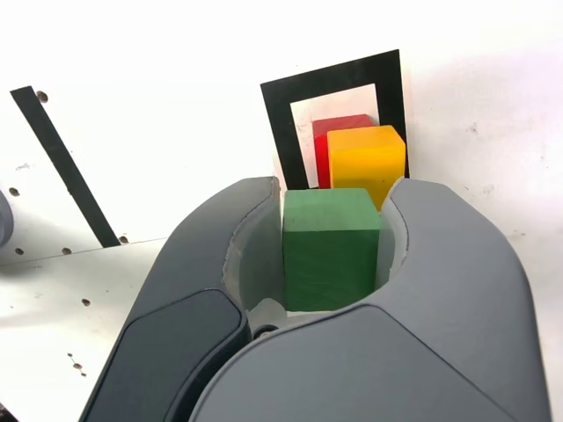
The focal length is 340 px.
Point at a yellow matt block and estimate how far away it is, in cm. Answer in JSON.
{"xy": [366, 156], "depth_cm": 18.3}
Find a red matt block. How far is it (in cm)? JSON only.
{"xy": [348, 122], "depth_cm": 24.5}
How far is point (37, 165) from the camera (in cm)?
29.2
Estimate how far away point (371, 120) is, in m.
0.253
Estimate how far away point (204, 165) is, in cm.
28.1
